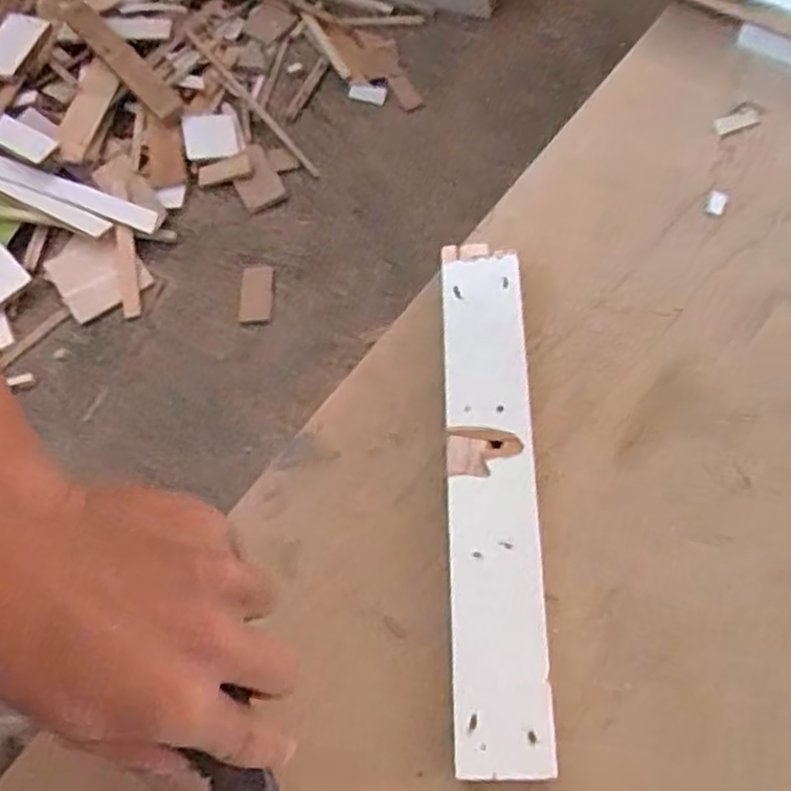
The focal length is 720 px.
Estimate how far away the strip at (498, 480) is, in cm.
38.9
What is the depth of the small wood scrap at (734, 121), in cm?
50.2
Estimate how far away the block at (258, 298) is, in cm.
138.4
